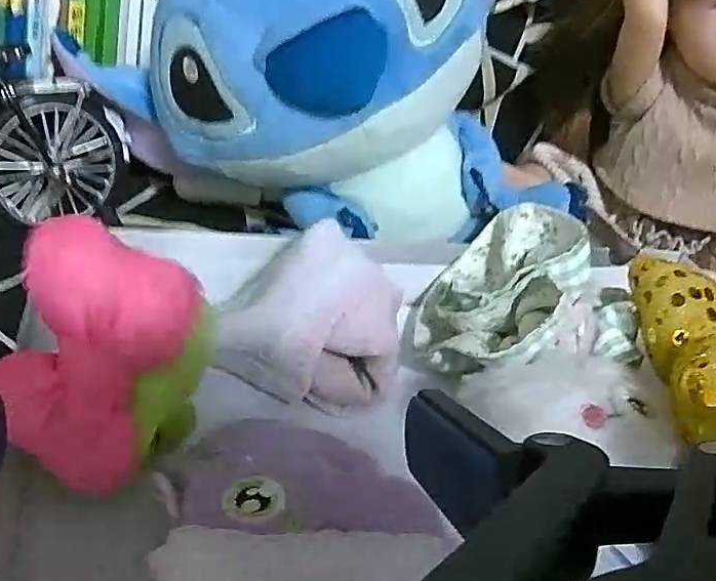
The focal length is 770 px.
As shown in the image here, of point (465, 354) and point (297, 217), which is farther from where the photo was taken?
point (297, 217)

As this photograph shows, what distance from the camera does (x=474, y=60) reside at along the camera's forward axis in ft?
1.04

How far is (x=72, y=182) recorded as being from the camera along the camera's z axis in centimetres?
35.0

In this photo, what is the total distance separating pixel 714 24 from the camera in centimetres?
33.5

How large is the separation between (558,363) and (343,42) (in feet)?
0.45

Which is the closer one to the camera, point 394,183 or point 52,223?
point 52,223

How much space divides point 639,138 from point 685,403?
19.6cm

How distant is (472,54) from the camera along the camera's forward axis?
1.021 feet

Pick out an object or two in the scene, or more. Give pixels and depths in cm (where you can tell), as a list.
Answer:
- blue Stitch plush (318, 50): 27.0 cm
- pale pink rolled cloth (318, 326): 25.4 cm
- lilac plush (300, 482)
- white box (158, 245)

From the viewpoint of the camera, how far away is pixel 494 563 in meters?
0.07

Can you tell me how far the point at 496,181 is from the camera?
1.134 ft

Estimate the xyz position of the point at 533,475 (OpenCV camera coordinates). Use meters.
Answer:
(0.023, 0.024, 0.095)

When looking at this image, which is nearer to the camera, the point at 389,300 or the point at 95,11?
the point at 389,300

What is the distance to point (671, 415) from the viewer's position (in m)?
0.24

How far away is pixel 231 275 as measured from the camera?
0.30 m

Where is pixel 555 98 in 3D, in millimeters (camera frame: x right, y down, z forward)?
(116, -107, 423)

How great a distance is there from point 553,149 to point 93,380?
12.45 inches

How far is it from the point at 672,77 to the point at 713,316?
0.16 m
